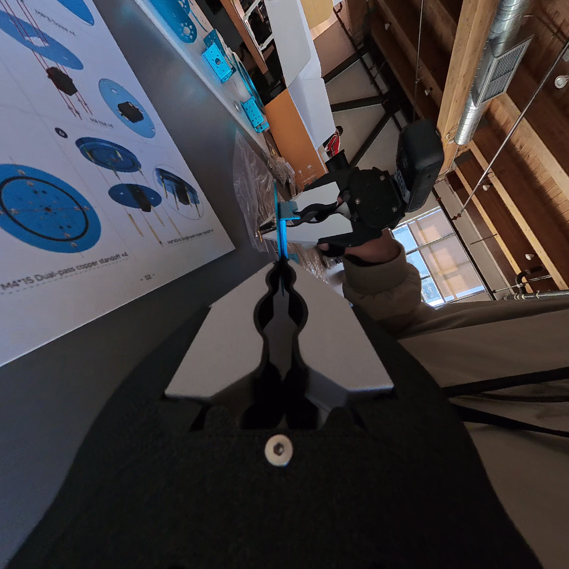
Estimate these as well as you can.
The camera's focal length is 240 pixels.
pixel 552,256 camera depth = 365.1cm
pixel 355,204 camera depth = 27.0cm
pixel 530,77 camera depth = 299.2cm
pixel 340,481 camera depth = 4.5cm
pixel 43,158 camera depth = 10.8cm
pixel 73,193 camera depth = 11.4cm
